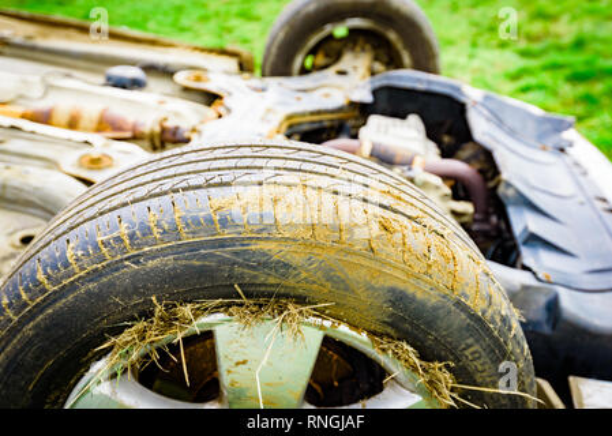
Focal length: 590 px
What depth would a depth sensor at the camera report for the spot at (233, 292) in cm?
60.0

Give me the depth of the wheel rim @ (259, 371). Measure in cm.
64.7

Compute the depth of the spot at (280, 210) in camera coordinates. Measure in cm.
58.7

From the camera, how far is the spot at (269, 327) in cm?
61.5

